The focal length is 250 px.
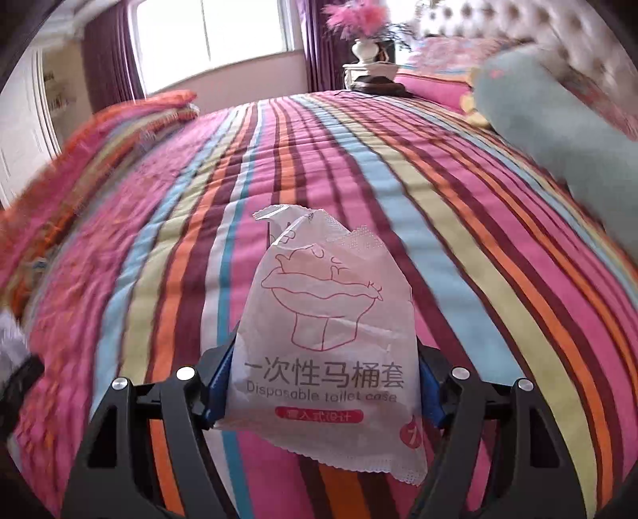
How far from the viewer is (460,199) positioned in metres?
0.229

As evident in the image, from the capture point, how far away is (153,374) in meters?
0.124

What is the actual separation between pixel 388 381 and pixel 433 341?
0.219ft

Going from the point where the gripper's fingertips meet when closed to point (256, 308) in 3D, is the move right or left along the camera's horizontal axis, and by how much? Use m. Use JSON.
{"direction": "left", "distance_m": 0.025}

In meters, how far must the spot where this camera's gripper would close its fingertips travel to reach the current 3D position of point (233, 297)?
0.075

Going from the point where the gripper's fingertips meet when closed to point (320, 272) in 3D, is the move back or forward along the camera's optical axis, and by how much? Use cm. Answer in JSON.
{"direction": "back", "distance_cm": 3.6}

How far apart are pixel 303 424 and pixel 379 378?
3.1cm

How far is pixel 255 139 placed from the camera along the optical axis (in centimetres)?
44.1

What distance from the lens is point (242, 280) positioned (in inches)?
6.94

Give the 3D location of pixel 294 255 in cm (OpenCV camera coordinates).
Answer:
(-1.1, -0.3, 9.8)

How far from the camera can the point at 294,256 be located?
0.097 meters

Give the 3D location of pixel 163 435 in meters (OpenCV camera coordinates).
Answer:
(-0.096, 0.104, 0.096)

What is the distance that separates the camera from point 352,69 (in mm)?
1319

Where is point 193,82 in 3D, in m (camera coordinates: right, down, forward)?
(-1.300, -1.807, 1.723)

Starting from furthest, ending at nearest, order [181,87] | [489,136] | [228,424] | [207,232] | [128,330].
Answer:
[181,87]
[489,136]
[207,232]
[128,330]
[228,424]

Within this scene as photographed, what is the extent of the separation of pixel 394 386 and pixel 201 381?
6.8cm

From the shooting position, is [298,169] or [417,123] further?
[417,123]

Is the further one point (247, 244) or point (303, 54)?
point (303, 54)

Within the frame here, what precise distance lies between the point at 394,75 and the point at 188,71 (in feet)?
6.716

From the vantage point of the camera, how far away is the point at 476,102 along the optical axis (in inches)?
18.55

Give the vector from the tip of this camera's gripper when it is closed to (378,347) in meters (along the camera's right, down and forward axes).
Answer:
(0.019, -0.006, -0.046)

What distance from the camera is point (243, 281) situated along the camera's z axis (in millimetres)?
176

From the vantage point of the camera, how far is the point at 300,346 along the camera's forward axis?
0.079m

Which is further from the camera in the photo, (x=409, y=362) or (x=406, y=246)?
(x=406, y=246)

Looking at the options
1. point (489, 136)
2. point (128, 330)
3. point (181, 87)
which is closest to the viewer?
point (128, 330)

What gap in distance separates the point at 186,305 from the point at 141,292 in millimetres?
62

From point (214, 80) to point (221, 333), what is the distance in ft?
8.722
